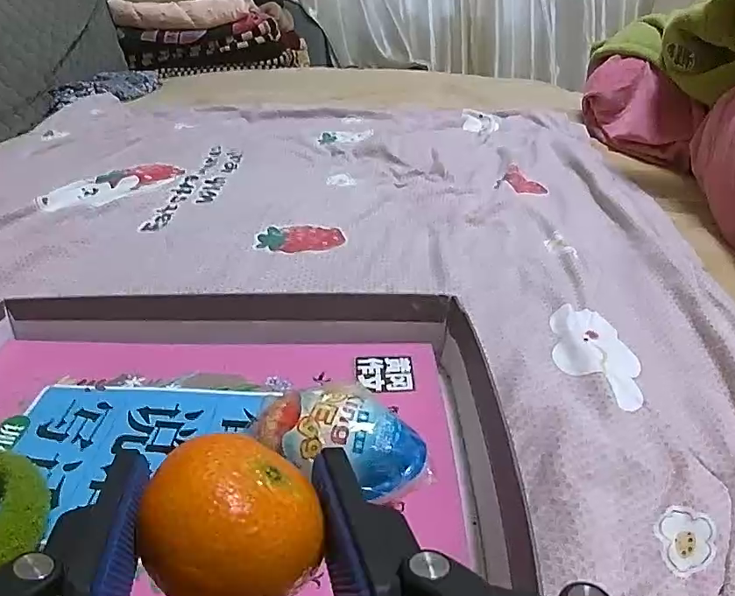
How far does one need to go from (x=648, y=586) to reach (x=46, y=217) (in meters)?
0.580

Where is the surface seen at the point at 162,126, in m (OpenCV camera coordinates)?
(-0.323, -0.287, 0.804)

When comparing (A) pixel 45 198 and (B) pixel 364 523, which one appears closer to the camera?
(B) pixel 364 523

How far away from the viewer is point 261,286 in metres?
0.389

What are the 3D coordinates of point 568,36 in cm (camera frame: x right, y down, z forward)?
(113.2, -134.6, 246.2)

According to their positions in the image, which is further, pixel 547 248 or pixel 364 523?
pixel 547 248

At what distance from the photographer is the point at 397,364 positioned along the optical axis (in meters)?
0.298

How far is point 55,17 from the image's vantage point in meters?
1.185

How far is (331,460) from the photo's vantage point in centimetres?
10.9

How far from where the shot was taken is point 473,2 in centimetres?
236.3

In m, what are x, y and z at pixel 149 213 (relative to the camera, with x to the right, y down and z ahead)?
(-0.213, -0.087, 0.499)

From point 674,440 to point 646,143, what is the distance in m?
0.670

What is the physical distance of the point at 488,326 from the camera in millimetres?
345

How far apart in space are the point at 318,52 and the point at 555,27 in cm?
125.7

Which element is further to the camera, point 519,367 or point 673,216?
point 673,216

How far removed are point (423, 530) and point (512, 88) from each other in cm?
133.5

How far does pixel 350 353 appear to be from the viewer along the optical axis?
307 millimetres

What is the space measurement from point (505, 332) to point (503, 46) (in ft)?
8.376

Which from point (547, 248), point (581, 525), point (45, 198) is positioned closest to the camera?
point (581, 525)

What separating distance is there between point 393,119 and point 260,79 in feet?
2.417

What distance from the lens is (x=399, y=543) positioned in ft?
0.279

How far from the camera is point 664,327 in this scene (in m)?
0.346

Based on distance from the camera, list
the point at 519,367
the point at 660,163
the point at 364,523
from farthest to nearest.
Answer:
the point at 660,163
the point at 519,367
the point at 364,523
